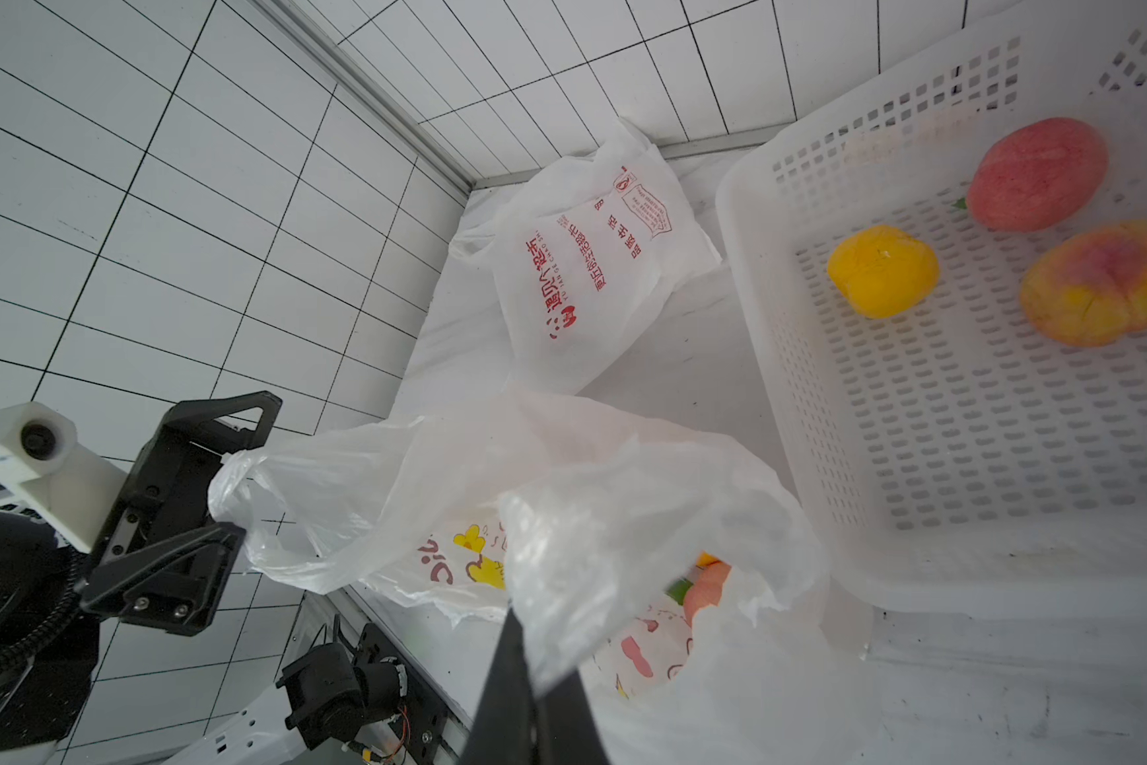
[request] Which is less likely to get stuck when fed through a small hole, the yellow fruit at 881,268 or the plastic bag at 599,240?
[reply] The yellow fruit.
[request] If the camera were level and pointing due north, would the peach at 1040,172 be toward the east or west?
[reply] East.
